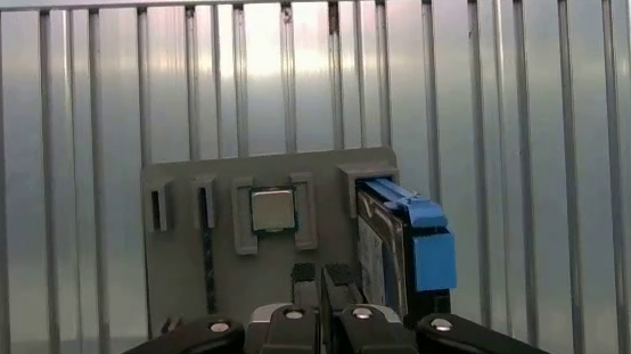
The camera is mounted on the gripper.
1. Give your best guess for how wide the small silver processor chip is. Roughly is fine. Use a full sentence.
For the small silver processor chip, the width is 33 millimeters.
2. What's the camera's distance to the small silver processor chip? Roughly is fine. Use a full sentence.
The small silver processor chip appears at a camera distance of 354 millimeters.
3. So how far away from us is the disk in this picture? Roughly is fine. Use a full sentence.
The depth of the disk is 228 millimeters.
